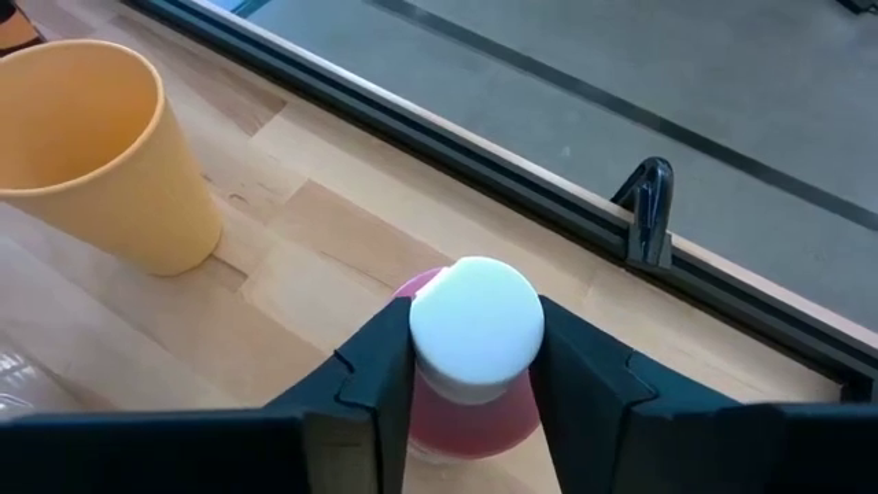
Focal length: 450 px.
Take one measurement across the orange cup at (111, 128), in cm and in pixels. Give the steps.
Real span: about 9.6 cm
Opposite edges: (111, 43), (111, 253)
Span in the image = 253 - 43 = 210 px
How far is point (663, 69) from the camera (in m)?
1.639
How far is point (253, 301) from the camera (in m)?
0.254
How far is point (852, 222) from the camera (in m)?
1.371
